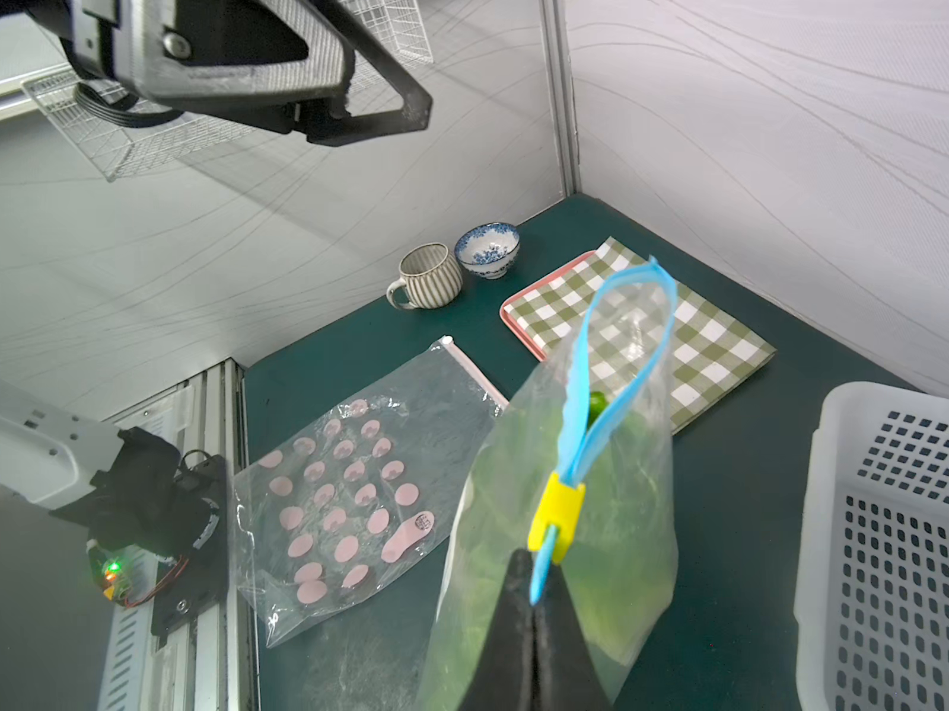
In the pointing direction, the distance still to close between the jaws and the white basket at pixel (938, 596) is 14.8 centimetres.
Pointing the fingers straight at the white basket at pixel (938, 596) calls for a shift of 33.8 centimetres right and 23.0 centimetres down.
